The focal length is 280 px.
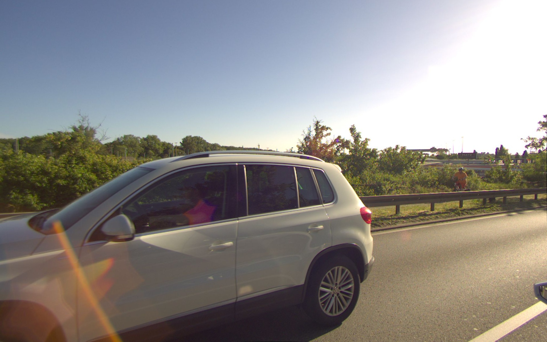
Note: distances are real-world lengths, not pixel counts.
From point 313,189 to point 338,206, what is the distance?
341mm

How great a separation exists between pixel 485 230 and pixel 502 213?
4099mm

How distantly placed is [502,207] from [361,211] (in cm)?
1214

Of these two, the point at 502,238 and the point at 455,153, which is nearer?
the point at 502,238

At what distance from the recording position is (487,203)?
38.2 feet

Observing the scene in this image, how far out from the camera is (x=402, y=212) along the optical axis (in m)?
3.39

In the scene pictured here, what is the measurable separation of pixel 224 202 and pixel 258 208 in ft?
1.48

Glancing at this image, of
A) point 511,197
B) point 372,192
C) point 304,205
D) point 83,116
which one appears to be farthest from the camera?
point 511,197

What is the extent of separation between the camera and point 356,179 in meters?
3.14

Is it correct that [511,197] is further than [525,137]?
No

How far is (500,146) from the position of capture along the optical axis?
83.2 feet

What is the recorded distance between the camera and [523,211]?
11194mm

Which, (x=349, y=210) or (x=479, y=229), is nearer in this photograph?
(x=349, y=210)

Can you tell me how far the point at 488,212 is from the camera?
10525mm

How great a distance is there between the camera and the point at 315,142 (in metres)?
15.3

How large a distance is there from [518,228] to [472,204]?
3599mm

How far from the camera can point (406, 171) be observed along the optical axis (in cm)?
1767

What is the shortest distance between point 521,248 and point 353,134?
13.8 metres

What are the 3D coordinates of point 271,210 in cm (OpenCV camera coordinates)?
(-4, 35, 268)

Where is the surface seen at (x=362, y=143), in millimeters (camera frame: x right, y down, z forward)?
(5290, -1722, 17025)

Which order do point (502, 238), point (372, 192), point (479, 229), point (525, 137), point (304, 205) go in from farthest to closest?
1. point (525, 137)
2. point (479, 229)
3. point (502, 238)
4. point (372, 192)
5. point (304, 205)

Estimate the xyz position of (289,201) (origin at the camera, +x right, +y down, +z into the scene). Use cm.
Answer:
(15, 29, 289)

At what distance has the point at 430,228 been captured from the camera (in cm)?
753
